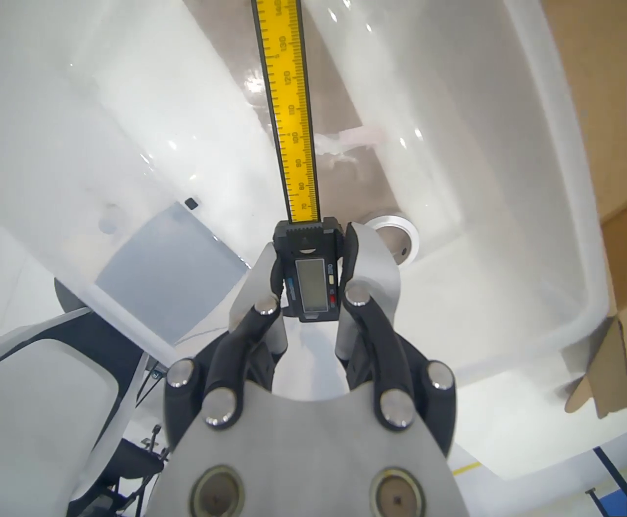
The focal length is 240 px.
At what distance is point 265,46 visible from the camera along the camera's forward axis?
0.265ft

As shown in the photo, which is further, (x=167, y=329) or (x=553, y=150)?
(x=553, y=150)

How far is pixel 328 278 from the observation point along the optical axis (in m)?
0.127

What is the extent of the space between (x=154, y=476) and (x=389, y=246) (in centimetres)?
205.3

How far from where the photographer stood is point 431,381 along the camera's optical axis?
65 mm

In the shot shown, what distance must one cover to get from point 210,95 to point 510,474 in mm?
713

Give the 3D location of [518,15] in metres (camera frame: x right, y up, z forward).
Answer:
(0.117, 0.133, 0.116)

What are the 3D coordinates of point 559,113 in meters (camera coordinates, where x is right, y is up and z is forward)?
(0.158, 0.087, 0.137)

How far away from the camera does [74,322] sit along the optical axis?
1.608ft

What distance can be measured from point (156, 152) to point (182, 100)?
0.142 ft

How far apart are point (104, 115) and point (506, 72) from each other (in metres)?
0.266

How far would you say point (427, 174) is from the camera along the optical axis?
161 mm

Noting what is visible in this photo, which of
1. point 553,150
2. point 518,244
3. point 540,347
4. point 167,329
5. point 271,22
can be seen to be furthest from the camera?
point 540,347

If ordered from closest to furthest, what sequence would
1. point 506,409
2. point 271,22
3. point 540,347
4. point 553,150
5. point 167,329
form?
1. point 271,22
2. point 167,329
3. point 553,150
4. point 540,347
5. point 506,409

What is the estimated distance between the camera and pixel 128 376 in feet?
1.408

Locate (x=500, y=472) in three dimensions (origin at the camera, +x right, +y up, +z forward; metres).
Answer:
(0.340, -0.405, 0.378)

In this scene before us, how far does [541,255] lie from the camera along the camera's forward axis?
18.3cm

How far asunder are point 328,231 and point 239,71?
11.7 centimetres

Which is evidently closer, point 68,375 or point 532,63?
point 532,63

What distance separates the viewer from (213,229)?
0.627ft

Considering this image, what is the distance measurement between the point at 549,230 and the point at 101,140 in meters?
0.348

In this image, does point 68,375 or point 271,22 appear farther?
point 68,375

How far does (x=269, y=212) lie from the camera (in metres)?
0.181
